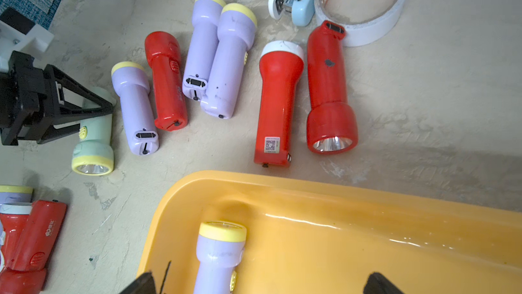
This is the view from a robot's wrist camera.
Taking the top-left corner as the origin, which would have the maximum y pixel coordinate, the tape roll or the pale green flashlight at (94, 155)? The pale green flashlight.
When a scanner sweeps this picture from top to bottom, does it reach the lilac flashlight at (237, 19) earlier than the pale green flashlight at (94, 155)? Yes.
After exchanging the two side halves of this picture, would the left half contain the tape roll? Yes.
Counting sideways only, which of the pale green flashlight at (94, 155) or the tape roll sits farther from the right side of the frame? The pale green flashlight.
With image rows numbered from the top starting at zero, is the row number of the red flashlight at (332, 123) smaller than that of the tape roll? No.
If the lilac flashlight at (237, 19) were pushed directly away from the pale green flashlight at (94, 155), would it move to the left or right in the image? Right.
